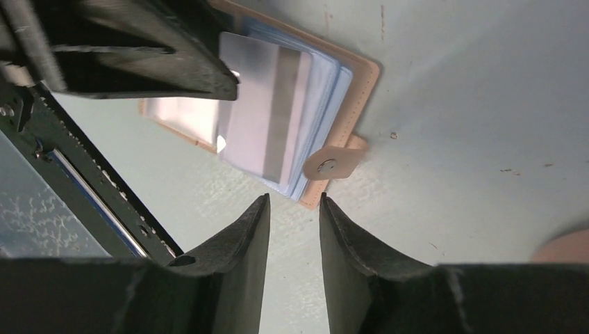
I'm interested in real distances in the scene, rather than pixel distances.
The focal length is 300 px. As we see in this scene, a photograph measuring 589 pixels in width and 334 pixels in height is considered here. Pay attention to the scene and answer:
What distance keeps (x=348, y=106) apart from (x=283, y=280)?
16.8cm

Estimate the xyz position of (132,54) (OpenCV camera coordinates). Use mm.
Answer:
(-78, -53, 141)

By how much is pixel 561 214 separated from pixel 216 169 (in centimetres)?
21.5

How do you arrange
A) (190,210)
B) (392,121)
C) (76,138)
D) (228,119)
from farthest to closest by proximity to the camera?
(76,138) > (190,210) > (228,119) > (392,121)

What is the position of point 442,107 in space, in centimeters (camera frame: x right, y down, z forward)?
(7.2, -3.0, 14.8)

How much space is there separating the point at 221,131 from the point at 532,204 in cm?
18.4

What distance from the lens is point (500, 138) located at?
0.143m

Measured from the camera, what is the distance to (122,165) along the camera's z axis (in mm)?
292

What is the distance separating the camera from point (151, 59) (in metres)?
0.142

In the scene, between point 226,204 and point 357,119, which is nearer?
point 357,119

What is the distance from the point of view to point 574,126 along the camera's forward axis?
12.9 centimetres

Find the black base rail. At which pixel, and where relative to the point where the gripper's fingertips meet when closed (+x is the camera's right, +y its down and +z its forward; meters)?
(76, 188), offset (-0.252, 0.007, 0.192)

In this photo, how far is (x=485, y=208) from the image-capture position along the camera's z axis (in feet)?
0.523

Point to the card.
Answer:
(260, 111)

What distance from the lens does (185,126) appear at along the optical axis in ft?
0.705

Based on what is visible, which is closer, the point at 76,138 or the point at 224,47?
the point at 224,47

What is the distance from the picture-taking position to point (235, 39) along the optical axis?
6.54 inches

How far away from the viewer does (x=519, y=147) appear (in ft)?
0.462

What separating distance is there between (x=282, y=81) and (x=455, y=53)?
0.086 metres
